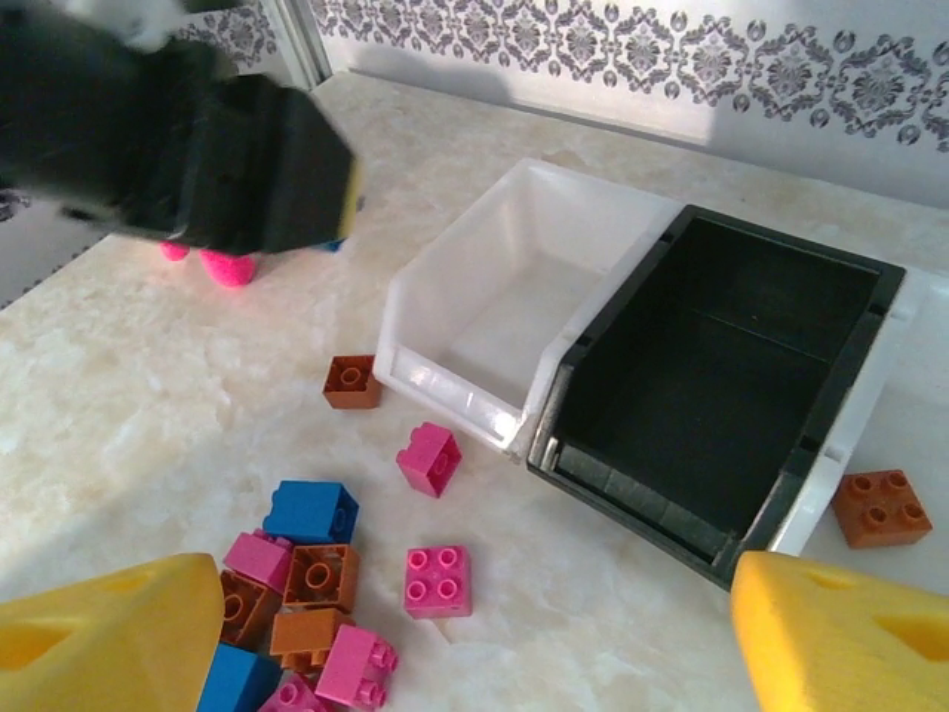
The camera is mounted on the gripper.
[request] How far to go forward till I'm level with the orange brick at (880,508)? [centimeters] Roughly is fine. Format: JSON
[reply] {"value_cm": 15}
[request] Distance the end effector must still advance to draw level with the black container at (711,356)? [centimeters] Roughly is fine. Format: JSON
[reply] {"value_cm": 27}
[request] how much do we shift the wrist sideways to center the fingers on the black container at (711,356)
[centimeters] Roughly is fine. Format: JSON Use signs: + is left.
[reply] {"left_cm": -15}
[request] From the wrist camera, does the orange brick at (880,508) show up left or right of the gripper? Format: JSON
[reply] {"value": "right"}
